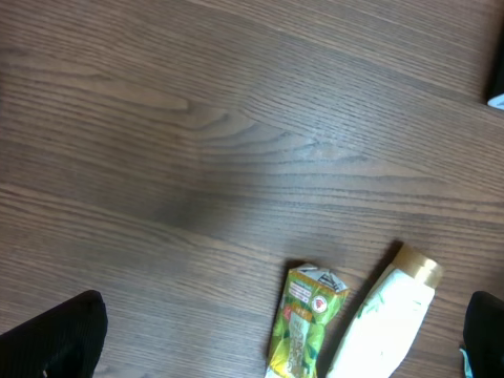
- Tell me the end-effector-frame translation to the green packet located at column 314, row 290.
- right by 32 mm / down by 150 mm / forward by 172 mm
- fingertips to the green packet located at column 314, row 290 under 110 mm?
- no
